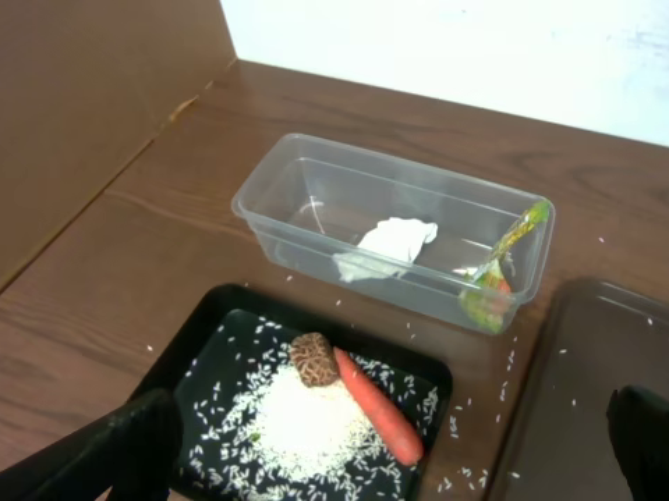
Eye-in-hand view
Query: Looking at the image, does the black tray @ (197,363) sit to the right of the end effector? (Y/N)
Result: N
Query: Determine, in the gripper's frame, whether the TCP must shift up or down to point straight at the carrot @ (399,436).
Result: For pointing at the carrot @ (399,436), the required vertical shift in the tool frame is down.
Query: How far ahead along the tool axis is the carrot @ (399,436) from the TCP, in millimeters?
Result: 212 mm along the approach axis.
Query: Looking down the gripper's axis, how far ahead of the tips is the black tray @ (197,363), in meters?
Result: 0.290 m in the pointing direction.
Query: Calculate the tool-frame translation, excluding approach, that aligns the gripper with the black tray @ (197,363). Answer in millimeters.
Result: It's 205 mm to the left and 233 mm down in the gripper's frame.
